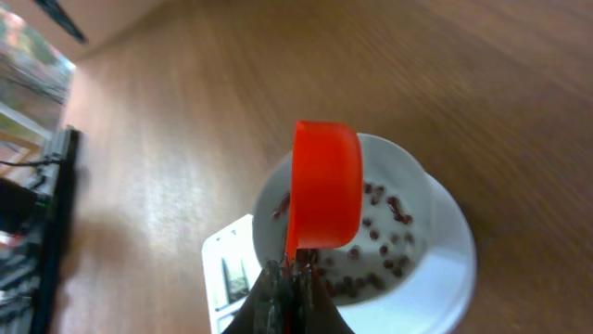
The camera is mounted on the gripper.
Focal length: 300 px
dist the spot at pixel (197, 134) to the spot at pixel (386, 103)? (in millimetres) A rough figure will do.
Somewhere around 262 millimeters.
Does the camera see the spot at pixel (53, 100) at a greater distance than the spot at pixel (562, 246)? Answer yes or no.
Yes.
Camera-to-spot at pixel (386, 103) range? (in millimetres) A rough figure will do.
335 millimeters.
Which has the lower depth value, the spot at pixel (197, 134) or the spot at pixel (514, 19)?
The nearer one is the spot at pixel (514, 19).
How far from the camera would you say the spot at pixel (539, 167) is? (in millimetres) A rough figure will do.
Estimated at 242 millimeters.
